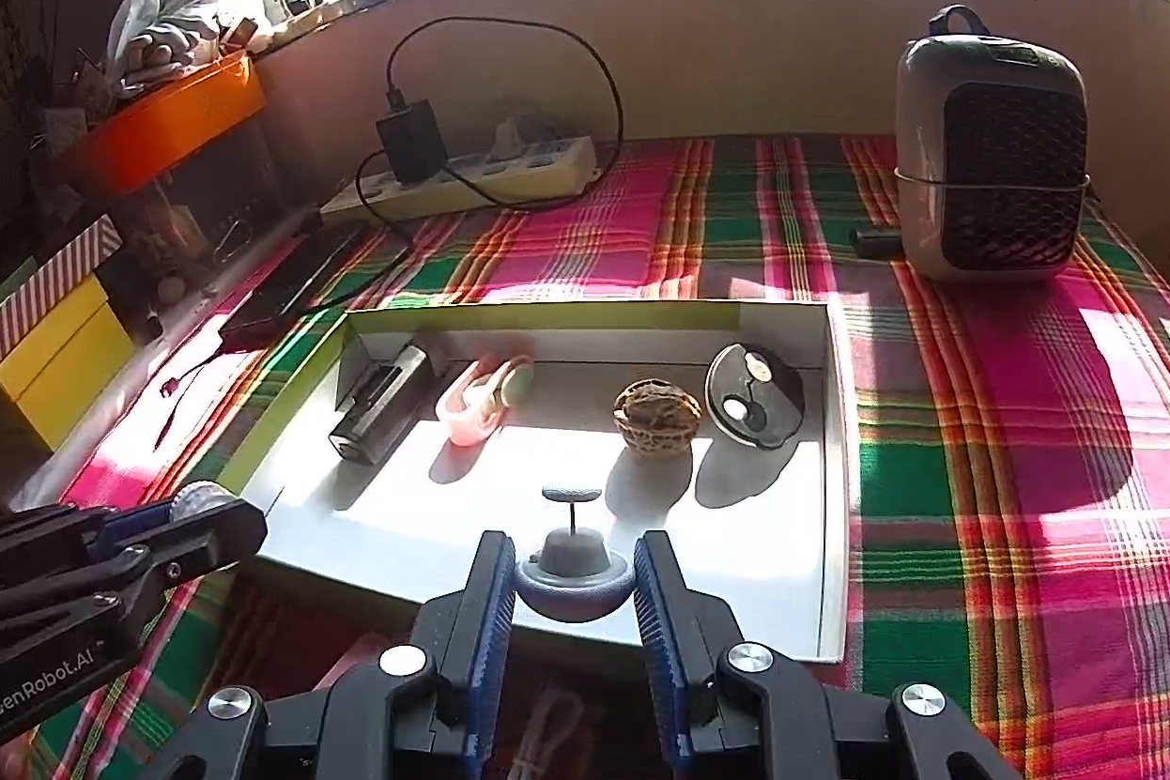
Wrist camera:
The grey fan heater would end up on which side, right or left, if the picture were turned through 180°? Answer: Left
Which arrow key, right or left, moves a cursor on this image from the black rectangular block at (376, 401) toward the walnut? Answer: Right
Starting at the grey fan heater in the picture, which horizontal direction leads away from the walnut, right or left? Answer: Right
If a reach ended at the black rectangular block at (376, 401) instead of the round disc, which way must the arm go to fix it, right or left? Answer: Right
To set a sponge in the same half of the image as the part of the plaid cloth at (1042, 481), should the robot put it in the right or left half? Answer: Right
